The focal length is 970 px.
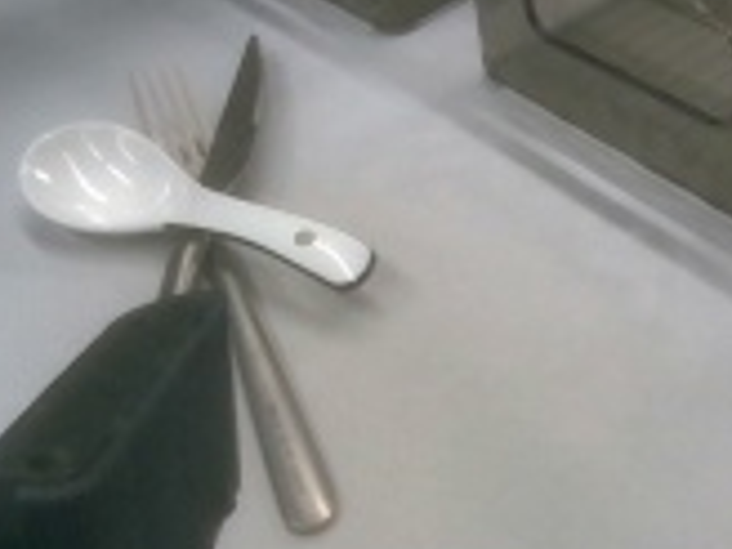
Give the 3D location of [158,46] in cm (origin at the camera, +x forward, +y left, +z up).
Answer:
(40.6, 8.3, 9.3)

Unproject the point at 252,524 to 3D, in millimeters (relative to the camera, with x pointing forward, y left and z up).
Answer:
(234, 26, -60)

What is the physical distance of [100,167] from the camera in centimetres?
32.6

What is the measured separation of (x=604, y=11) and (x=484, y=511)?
0.15m

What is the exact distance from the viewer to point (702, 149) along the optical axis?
27.0 centimetres

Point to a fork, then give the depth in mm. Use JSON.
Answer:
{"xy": [167, 104], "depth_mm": 374}

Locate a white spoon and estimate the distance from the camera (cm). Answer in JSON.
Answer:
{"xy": [113, 189], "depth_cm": 32.2}

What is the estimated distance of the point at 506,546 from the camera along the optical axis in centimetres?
21.7

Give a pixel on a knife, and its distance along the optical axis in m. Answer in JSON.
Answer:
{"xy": [238, 122], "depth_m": 0.342}

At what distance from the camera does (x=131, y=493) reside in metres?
0.07

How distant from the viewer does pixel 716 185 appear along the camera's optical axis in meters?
0.27

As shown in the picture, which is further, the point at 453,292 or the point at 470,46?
the point at 470,46

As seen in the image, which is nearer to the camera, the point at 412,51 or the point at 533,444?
the point at 533,444

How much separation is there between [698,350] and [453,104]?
0.14 m

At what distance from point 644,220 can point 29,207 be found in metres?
0.21

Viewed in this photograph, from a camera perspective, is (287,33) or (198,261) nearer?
(198,261)

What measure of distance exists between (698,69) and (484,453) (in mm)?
118

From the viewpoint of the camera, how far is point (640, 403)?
237 mm

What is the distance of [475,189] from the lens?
0.31 m

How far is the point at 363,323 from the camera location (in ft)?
0.90
